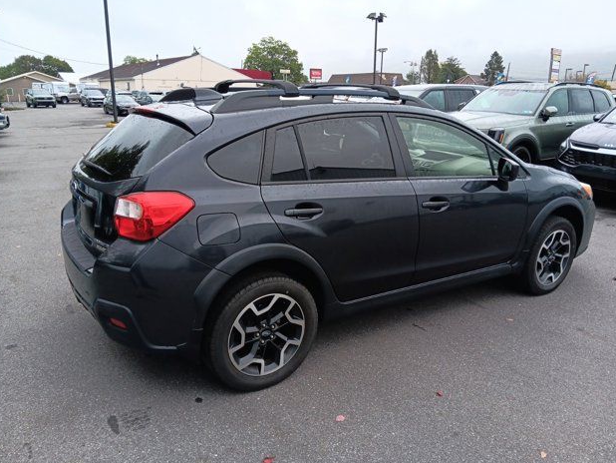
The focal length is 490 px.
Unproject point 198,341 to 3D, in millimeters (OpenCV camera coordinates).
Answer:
(-595, 601, 2697)

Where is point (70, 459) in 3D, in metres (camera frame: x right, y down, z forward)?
(-1.12, 1.07, 2.33)

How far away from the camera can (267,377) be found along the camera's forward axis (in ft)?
9.60

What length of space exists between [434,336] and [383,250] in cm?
82

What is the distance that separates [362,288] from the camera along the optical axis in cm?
324

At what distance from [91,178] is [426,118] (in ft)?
7.46

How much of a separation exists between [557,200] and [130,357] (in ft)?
11.6

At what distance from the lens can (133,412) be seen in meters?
2.68

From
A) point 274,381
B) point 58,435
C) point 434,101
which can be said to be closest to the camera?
point 58,435

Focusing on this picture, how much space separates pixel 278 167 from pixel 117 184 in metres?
0.90

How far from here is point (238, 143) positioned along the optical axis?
2791 millimetres

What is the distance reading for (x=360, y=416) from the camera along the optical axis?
105 inches

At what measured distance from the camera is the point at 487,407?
9.07 ft

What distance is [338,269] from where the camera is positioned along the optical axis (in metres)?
3.08

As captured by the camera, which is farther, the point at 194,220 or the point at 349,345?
the point at 349,345

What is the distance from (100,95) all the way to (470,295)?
154 feet

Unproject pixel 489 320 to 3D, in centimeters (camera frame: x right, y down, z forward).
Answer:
(140, 69, 382)

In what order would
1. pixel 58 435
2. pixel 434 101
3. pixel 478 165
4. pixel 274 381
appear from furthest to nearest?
pixel 434 101 > pixel 478 165 > pixel 274 381 > pixel 58 435

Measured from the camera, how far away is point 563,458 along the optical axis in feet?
7.87

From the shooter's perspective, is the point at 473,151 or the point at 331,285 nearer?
the point at 331,285

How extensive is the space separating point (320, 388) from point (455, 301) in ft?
5.68

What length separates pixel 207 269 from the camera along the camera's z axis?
258 cm

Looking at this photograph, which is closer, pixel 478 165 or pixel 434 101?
pixel 478 165
